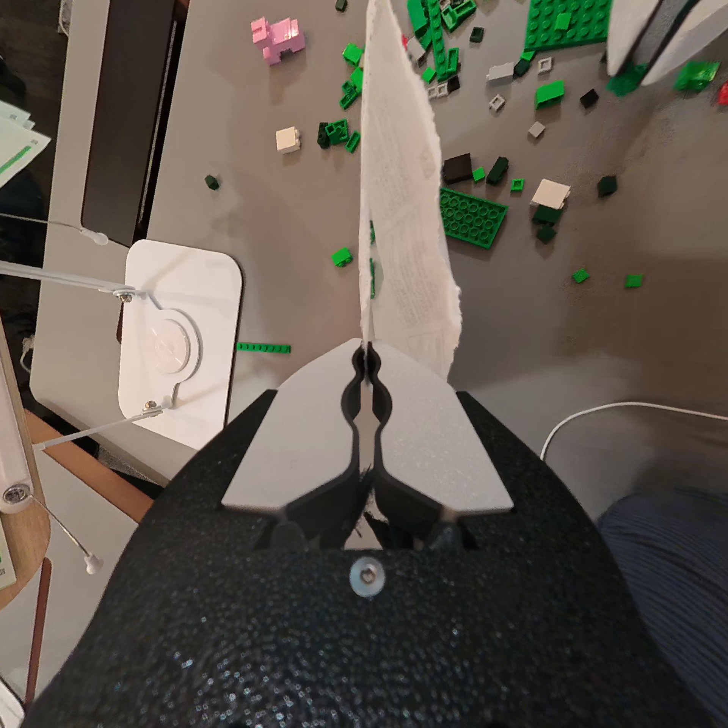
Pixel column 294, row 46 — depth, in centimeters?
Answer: 27.1
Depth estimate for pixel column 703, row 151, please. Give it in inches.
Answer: 7.8
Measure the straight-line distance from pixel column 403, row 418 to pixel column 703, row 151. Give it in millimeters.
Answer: 281
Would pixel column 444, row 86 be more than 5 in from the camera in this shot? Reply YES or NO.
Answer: YES
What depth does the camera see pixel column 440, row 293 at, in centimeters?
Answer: 12.2
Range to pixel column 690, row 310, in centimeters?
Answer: 20.8
